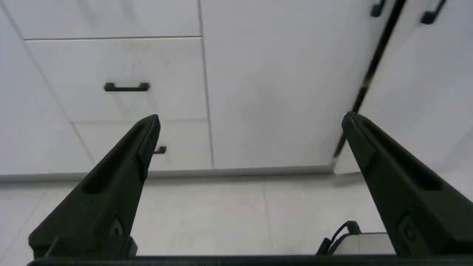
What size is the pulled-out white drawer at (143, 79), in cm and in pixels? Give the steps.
Physical span ≈ 35.8 cm
Endpoints: (49, 81), (203, 78)
Span in the image = √((203 − 49)² + (81 − 78)²) = 154 px
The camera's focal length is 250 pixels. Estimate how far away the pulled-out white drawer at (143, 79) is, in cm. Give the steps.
Distance = focal length × physical span / span in the image = 250 × 35.8 / 154 = 58.1 cm
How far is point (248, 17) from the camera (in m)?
0.488
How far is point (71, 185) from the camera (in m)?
0.858
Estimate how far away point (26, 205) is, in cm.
80.4
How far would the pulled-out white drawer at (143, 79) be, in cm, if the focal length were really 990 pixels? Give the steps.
Distance = focal length × physical span / span in the image = 990 × 35.8 / 154 = 230.1 cm
